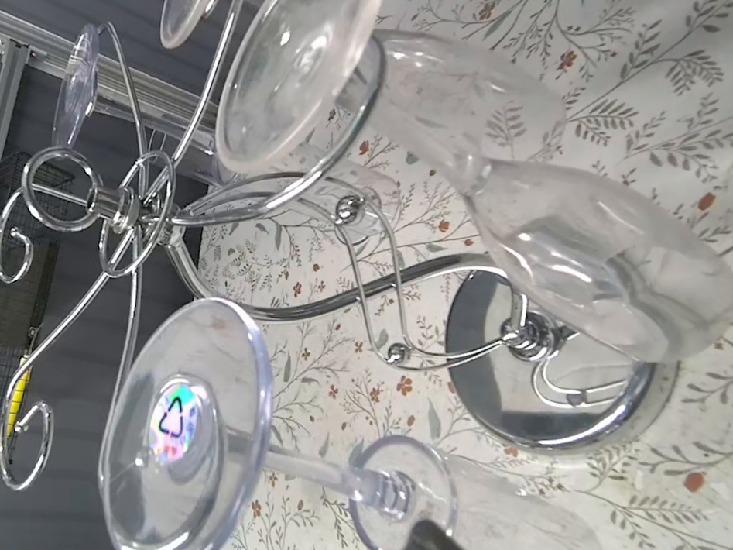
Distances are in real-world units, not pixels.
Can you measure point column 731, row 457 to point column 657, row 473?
3.6 cm.
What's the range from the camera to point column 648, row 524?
37.4 cm.
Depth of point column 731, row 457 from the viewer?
35.7 cm.
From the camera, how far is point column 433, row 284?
51.5 cm.
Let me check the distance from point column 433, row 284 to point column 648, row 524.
21.3 cm.
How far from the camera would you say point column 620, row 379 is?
38.5 cm.
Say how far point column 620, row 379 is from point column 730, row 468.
5.9 cm.
